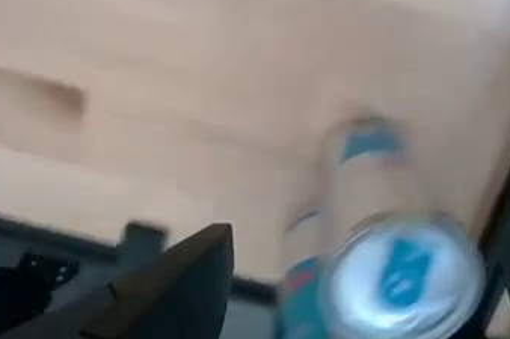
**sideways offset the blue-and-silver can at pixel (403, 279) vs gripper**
0.017 metres right

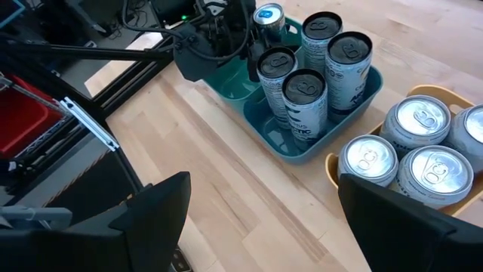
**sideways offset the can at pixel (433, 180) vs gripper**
0.188 metres right

